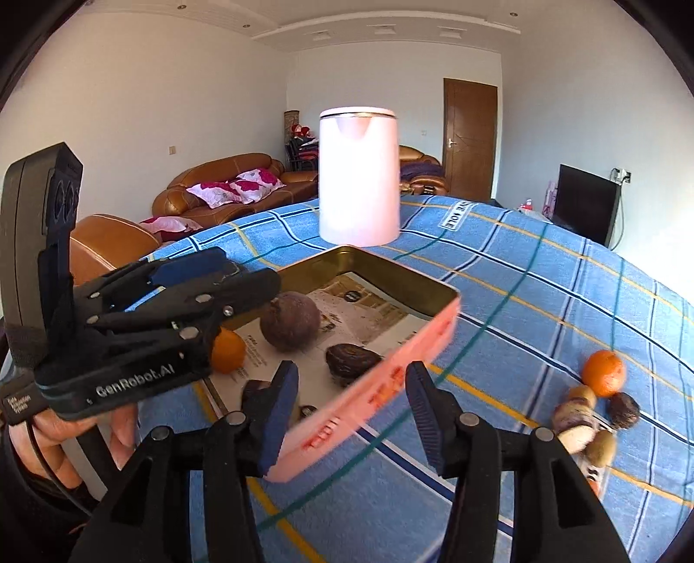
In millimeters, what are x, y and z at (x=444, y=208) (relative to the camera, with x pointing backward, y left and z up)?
(-444, -171, 163)

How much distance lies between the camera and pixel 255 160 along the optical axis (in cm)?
289.9

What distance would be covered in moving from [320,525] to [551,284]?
0.377m

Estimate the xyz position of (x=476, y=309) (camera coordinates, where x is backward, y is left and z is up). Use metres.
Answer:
(-0.261, -0.134, -0.011)

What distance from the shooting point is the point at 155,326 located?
86 mm

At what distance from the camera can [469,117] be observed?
3123 millimetres

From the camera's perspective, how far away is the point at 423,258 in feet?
1.187

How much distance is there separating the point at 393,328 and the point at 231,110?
368.5 cm

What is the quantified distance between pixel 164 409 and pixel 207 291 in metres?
0.139

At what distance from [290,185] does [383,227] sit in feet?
9.465

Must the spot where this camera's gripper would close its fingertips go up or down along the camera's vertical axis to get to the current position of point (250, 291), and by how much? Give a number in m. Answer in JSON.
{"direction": "up", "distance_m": 0.040}

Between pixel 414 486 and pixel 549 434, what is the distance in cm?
9.6

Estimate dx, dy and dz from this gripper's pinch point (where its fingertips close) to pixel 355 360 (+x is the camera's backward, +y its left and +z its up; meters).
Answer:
(-0.045, -0.003, -0.005)

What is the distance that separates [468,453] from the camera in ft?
0.200

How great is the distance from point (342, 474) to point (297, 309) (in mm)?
122

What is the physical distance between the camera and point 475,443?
0.203 ft

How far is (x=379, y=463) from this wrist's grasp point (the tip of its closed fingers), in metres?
0.066

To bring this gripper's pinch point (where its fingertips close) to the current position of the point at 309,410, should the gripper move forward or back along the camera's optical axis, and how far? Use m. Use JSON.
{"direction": "forward", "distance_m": 0.041}

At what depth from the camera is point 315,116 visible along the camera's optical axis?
3.605m

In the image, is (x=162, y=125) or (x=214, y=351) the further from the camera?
(x=162, y=125)

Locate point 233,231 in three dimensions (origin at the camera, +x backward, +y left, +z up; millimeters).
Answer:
(-404, 194, 112)

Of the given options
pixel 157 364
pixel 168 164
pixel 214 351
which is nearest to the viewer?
pixel 157 364

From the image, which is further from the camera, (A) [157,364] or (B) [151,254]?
(B) [151,254]

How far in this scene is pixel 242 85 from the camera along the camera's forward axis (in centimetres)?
252.6

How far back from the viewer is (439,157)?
3.611 m

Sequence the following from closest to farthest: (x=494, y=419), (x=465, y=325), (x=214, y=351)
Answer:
(x=494, y=419)
(x=214, y=351)
(x=465, y=325)
